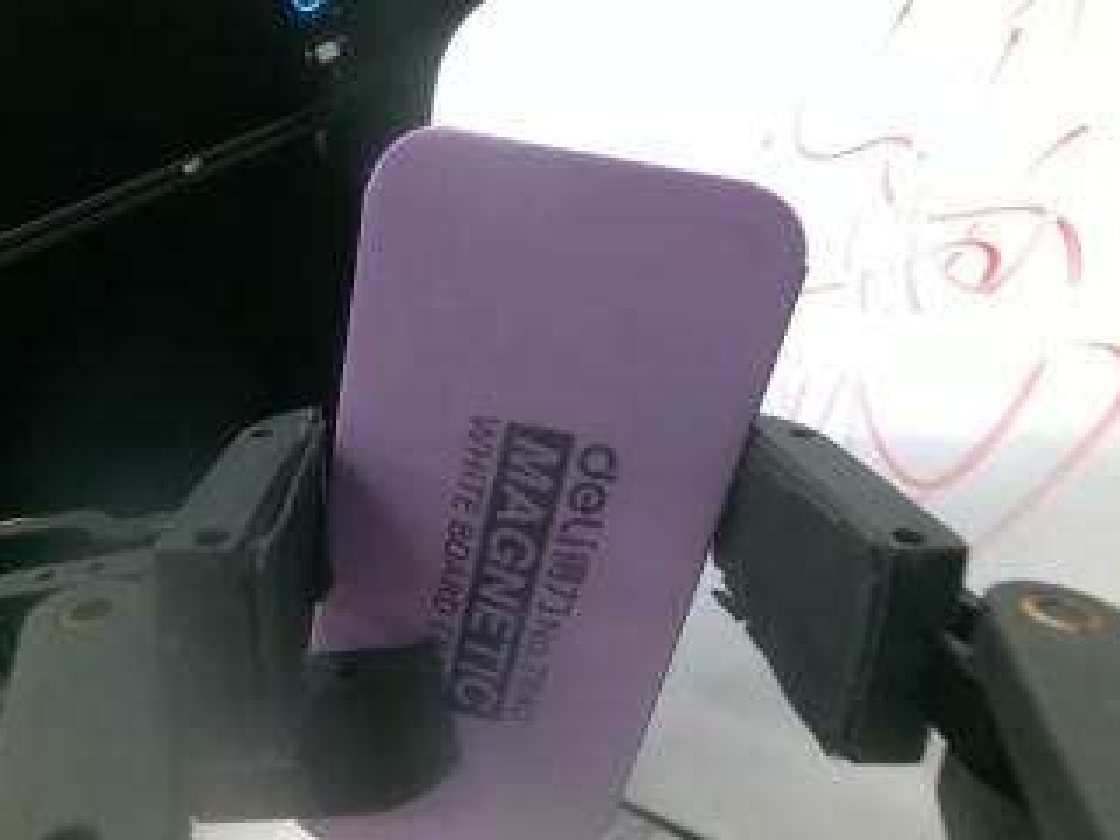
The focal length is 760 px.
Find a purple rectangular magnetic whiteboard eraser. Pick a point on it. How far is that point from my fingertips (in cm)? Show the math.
Where the fingertips would meet: at (513, 463), depth: about 11.2 cm
Purple rectangular magnetic whiteboard eraser: at (575, 292), depth: about 8.3 cm
Ahead = object depth - fingertip depth = 8.3 - 11.2 = -2.9 cm
Right of the fingertips: about 0.4 cm
Down from the fingertips: about -2.0 cm
Distance = sqrt(ahead^2 + right^2 + down^2) = sqrt((-2.9)^2 + 0.4^2 + (-2.0)^2) = 3.5 cm
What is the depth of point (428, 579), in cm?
9.2
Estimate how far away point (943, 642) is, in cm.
6.6
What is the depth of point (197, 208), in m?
1.052
